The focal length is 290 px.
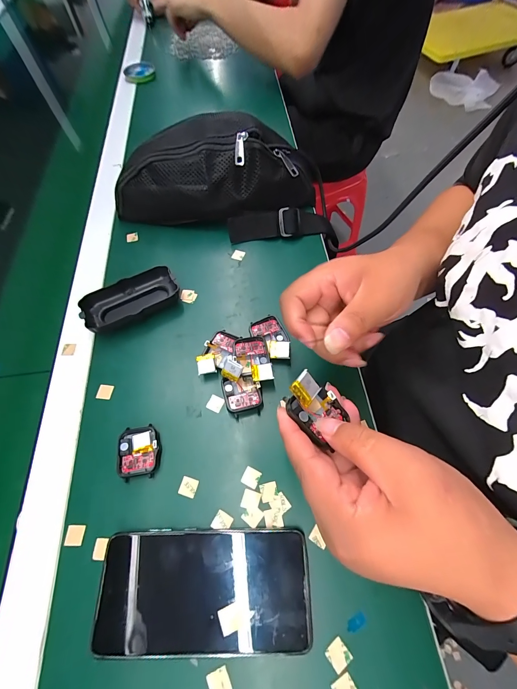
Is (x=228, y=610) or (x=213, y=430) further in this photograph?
(x=213, y=430)

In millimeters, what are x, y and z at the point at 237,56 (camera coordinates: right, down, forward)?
(-46, -627, 635)

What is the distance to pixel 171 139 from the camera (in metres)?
0.38

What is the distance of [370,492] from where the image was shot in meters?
0.16

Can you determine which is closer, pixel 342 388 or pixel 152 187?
pixel 342 388

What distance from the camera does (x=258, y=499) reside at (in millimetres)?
266

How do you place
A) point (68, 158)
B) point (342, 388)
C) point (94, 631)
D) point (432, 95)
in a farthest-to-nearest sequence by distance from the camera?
point (432, 95) → point (68, 158) → point (342, 388) → point (94, 631)

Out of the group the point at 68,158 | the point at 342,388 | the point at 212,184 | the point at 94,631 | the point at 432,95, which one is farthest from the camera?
the point at 432,95

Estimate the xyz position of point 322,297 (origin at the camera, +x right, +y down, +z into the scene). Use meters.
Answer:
(0.051, -0.038, 0.232)

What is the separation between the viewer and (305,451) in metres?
0.18

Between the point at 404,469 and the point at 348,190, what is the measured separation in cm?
105.5

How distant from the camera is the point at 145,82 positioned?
642 mm

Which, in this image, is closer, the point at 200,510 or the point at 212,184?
the point at 200,510

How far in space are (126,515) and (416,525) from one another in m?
0.23

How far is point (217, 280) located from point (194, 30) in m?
0.74

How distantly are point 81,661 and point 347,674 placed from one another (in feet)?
0.65

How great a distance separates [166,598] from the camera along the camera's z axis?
22.6cm

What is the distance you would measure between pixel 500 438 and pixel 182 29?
1.01m

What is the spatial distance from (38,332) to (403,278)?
1.49 meters

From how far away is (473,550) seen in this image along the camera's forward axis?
139 millimetres

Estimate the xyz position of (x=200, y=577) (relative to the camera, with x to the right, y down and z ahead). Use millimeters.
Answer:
(-46, 185, 232)

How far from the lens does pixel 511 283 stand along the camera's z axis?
194 millimetres

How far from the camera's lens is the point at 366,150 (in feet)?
2.75
